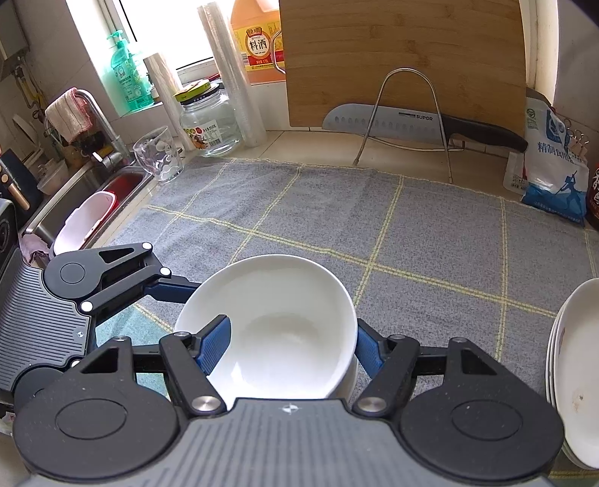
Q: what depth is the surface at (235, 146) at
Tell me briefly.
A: 53.6cm, roughly.
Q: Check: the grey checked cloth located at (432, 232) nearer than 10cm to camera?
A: No
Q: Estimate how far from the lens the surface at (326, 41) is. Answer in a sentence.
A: It's roughly 32.9cm from the lens.
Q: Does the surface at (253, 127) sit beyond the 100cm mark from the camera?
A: No
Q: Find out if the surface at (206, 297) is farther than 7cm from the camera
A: Yes
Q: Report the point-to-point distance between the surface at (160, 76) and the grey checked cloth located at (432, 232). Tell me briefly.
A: 57.3cm or so.
